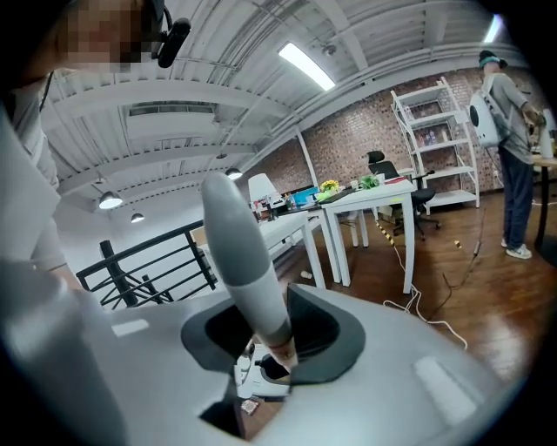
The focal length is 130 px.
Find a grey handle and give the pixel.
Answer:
(239, 253)

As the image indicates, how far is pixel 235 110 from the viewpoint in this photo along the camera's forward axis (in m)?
2.256

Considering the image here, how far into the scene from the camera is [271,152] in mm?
3946

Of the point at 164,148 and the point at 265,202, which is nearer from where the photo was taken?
the point at 265,202

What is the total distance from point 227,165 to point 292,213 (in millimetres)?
5329

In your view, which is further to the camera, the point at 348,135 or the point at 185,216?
the point at 185,216

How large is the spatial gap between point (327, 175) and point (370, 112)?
1.687 meters

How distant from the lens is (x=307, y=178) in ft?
11.209

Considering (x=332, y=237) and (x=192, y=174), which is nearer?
(x=332, y=237)

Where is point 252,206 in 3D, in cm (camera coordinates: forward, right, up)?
(184.4, -31.8, 18.5)

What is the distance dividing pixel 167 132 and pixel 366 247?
3577 millimetres

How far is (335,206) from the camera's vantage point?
88.4 cm

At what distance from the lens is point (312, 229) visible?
2.961m

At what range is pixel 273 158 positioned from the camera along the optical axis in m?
3.969

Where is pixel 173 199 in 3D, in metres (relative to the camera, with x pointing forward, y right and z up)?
(5.328, -4.832, 0.952)

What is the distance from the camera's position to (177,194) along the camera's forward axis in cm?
545.6

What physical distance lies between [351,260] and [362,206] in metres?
0.881

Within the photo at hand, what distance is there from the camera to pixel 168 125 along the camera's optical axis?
152.5cm
